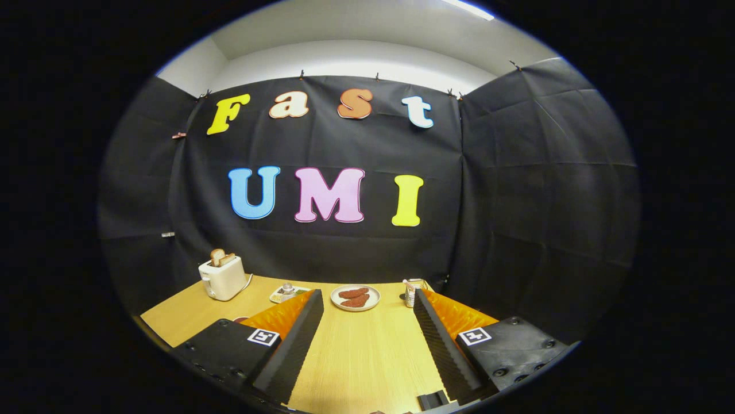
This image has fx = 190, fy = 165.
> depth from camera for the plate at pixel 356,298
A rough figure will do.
69 cm.
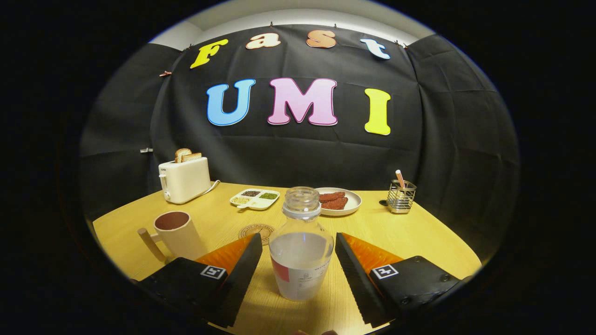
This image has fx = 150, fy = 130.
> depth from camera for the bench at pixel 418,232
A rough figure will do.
28 cm.
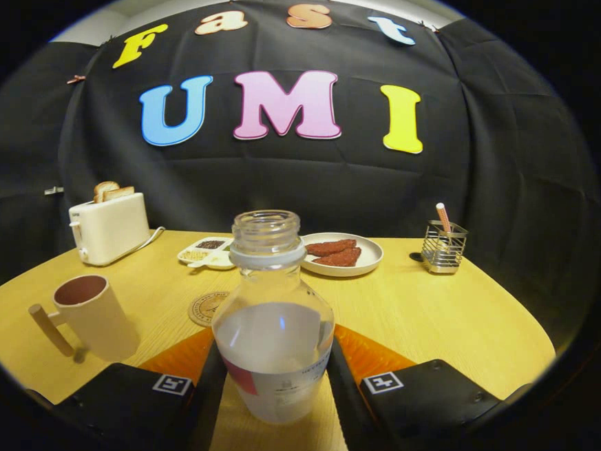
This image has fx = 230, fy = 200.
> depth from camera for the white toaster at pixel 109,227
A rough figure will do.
39 cm.
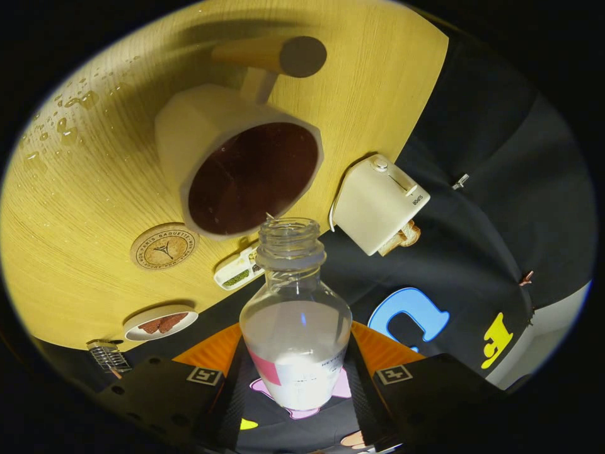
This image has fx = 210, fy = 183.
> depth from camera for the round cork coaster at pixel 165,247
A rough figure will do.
22 cm.
